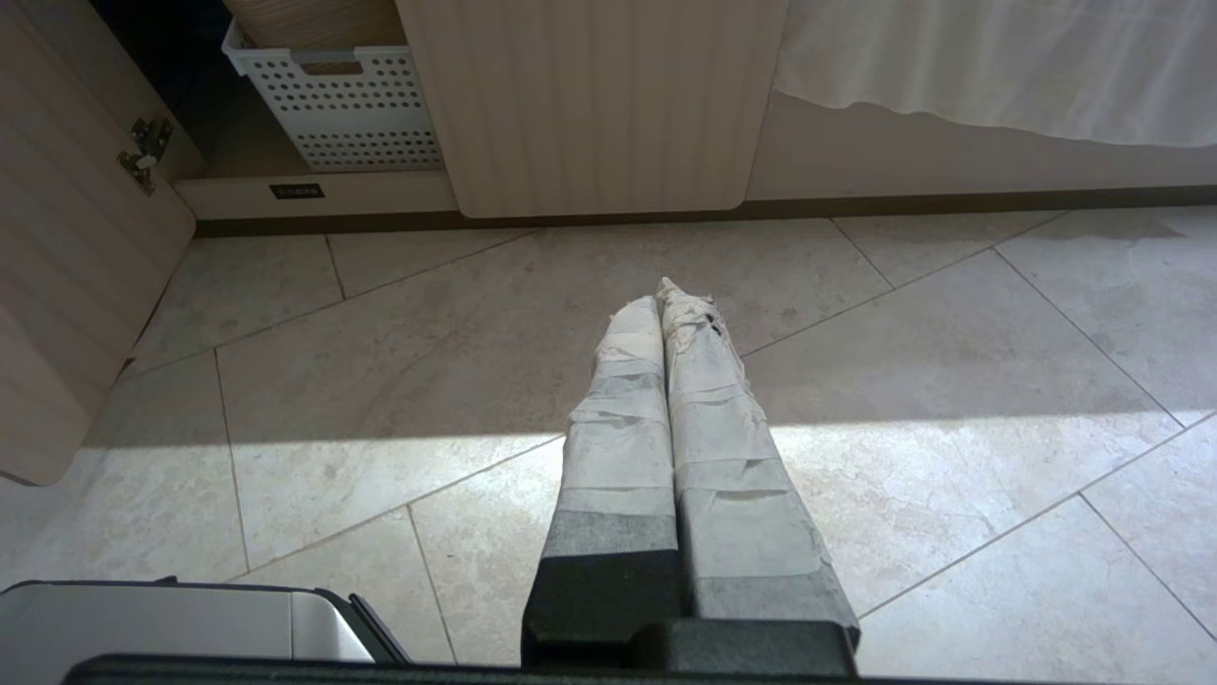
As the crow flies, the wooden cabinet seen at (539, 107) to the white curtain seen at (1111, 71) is 67.2 cm.
